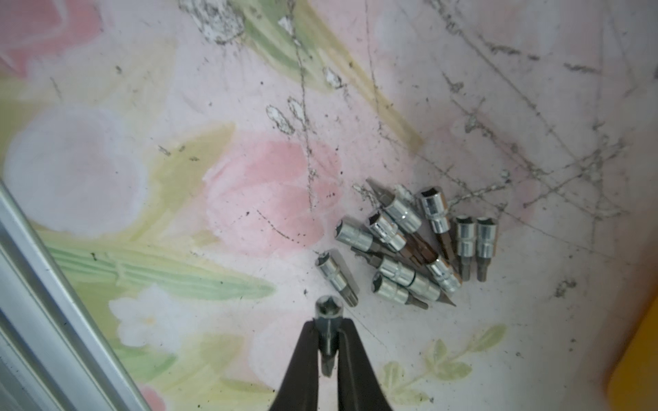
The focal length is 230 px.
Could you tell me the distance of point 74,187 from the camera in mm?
114

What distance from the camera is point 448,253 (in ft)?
0.393

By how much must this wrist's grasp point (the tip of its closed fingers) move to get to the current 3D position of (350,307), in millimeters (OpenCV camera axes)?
(13, 7, 39)

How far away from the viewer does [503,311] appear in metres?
0.138

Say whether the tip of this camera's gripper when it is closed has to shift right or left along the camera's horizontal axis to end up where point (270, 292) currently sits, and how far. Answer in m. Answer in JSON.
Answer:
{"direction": "left", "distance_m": 0.032}

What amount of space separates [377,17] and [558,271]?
16.1cm

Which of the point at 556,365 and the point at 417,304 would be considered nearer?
the point at 417,304

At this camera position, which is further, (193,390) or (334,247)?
(193,390)

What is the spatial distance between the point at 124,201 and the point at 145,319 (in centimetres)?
6.6

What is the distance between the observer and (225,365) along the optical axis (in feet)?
0.466

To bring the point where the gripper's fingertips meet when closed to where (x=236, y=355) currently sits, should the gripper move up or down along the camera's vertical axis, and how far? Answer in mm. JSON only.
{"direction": "down", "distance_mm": 37}

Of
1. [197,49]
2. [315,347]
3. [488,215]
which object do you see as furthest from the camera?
[488,215]

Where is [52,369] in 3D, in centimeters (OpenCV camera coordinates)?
(-16.4, 9.5, 13.8)

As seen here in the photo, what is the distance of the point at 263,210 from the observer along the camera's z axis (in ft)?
0.391

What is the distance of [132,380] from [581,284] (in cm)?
27.6

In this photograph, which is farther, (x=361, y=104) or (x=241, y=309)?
(x=241, y=309)

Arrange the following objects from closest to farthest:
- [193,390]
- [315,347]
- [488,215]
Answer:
[315,347] → [488,215] → [193,390]

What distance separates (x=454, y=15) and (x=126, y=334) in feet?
0.757

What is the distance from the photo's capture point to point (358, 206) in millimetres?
120

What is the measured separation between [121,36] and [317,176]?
102 mm

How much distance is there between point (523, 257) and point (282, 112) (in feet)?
0.492

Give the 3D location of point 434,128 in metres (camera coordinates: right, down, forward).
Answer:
(0.052, -0.033, 0.112)

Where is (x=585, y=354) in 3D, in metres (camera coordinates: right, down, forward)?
(0.166, 0.092, 0.147)

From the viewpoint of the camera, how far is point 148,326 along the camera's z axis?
0.134m

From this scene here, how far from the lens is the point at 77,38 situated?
0.099 meters

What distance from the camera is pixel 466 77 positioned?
0.106 m

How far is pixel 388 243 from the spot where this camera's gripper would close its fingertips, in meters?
0.047
